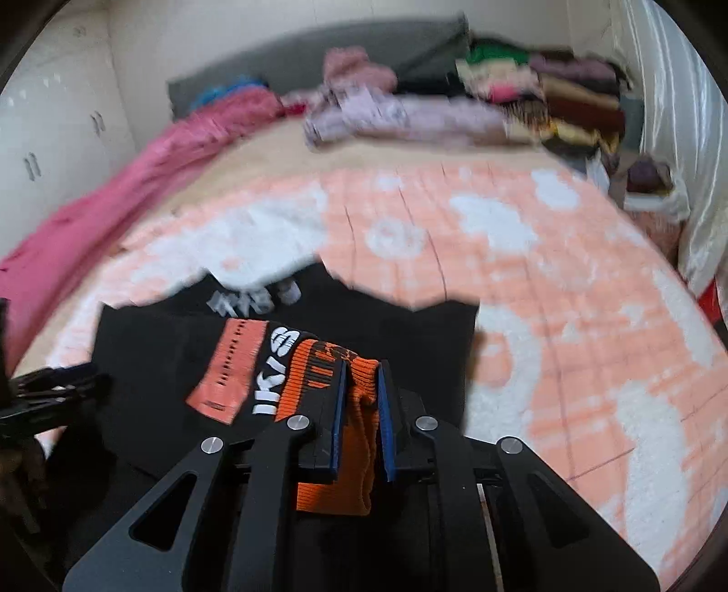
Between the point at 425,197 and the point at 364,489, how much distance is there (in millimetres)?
348

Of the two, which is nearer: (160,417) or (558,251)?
(160,417)

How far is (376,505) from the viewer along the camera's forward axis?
0.111m

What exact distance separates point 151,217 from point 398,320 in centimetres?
72.4

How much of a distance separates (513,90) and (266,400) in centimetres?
151.6

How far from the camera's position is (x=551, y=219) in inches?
11.39

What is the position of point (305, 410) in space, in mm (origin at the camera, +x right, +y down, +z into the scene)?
(-18, 36, 84)

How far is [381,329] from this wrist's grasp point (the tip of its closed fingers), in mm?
60

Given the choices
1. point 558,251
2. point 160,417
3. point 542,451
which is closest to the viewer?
point 542,451

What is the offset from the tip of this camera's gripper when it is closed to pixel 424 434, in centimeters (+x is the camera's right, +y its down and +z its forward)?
(1.7, 0.2, -5.8)

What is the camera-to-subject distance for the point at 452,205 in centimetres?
33.3

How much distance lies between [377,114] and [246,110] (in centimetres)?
84.3

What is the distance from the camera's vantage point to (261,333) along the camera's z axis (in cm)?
18.4

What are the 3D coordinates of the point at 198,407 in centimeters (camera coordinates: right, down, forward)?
(-11.1, 7.3, 15.6)

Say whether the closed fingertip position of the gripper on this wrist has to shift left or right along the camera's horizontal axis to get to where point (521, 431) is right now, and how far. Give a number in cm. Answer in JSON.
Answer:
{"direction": "right", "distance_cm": 9.6}

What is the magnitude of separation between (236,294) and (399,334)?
6.20 inches

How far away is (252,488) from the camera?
0.163 ft

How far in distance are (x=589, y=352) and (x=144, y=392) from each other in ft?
1.150

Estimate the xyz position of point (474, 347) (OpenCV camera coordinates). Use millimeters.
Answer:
(80, 34, 185)

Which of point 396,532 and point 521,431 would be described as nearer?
point 396,532

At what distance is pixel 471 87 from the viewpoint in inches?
43.72

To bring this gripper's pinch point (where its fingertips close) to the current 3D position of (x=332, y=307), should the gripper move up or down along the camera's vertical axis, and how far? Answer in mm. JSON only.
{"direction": "up", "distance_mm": 31}

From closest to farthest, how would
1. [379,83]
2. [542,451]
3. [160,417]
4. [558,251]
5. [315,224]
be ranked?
1. [542,451]
2. [160,417]
3. [558,251]
4. [315,224]
5. [379,83]

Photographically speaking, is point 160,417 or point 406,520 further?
point 160,417

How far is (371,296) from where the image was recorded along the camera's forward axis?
0.712 ft

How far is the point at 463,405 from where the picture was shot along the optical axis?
14.3 cm

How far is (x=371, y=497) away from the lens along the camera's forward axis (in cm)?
11.4
